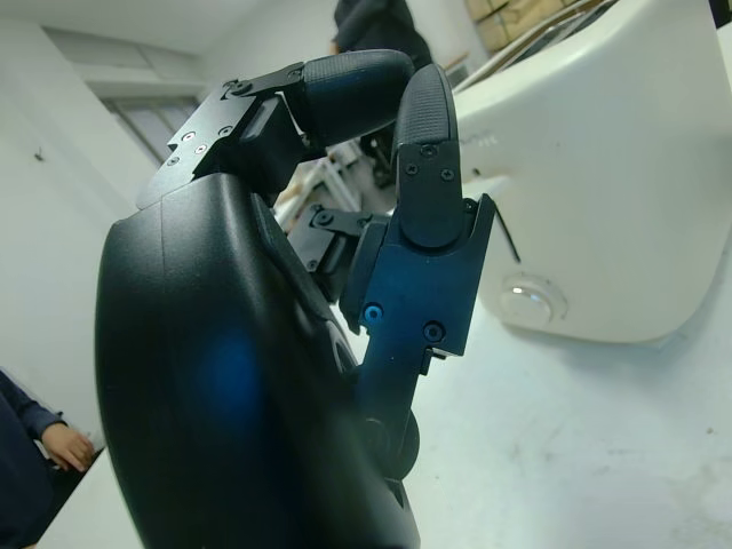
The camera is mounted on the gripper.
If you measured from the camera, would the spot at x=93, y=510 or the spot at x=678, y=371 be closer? The spot at x=678, y=371.
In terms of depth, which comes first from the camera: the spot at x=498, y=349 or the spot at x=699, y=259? The spot at x=699, y=259.
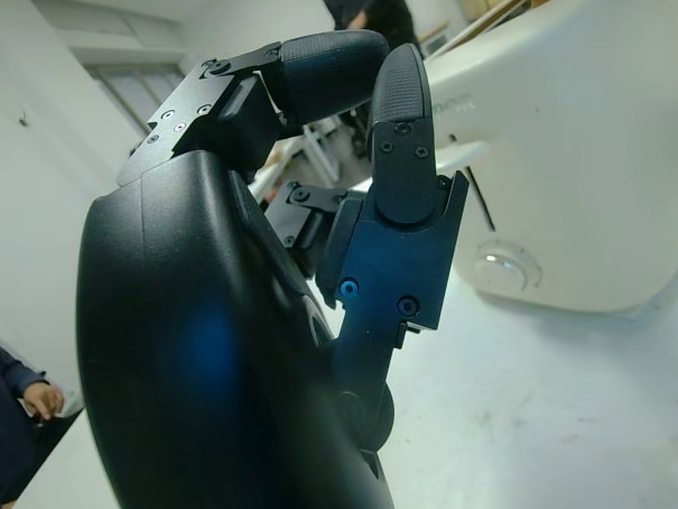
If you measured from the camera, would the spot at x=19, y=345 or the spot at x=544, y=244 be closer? The spot at x=544, y=244.
